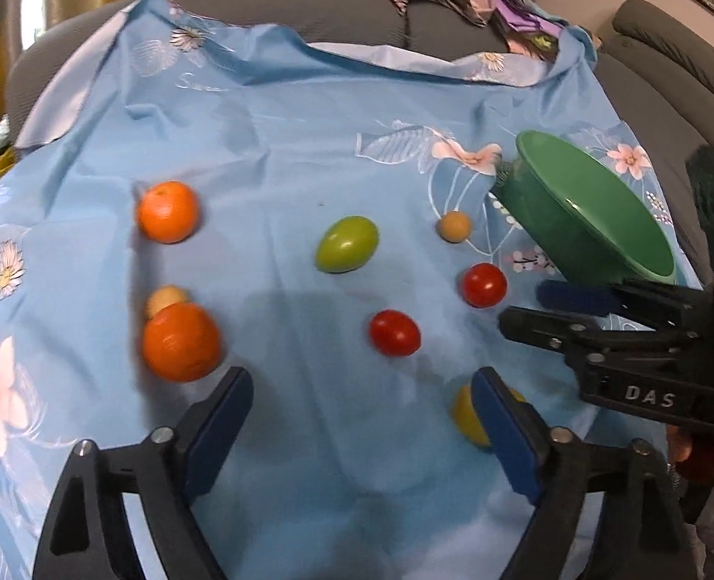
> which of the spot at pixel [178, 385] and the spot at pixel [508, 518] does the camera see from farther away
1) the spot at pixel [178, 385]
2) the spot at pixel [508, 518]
1)
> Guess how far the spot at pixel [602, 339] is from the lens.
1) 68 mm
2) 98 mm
2)
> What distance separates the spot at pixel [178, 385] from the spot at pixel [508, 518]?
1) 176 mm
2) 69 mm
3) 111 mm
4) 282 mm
1)
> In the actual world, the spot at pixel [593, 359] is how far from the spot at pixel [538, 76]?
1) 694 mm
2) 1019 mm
1)
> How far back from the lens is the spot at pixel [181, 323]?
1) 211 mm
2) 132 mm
2)
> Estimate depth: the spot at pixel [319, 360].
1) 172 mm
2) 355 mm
1)
